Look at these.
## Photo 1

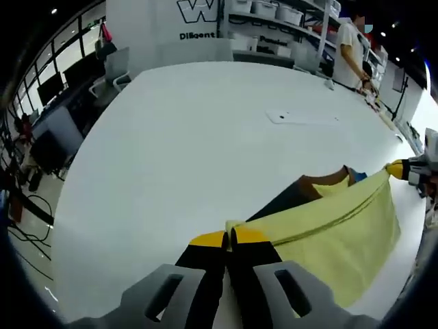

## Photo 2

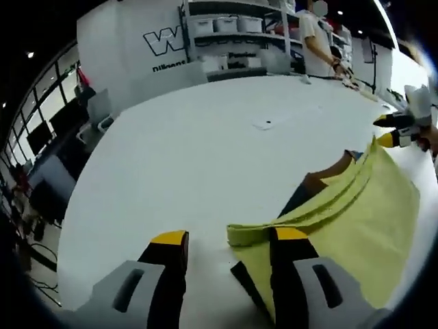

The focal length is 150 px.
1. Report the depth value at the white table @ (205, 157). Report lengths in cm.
22.7 centimeters.
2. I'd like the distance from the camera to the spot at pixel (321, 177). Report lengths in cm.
16.3 centimeters.
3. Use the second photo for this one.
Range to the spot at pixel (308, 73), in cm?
97.5 centimeters.
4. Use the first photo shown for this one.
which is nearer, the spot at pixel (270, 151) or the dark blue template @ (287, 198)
The dark blue template @ (287, 198).
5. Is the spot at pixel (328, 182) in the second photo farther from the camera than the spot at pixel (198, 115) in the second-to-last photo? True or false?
False.
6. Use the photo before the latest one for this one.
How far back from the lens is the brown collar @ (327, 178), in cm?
18.7 centimeters.
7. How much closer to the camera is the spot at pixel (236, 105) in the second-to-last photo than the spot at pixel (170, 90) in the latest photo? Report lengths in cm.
45.3 centimeters.
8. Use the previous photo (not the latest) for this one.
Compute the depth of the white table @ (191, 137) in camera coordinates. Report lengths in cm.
23.7 centimeters.
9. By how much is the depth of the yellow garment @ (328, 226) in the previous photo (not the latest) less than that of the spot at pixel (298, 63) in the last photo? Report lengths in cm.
180.4 centimeters.
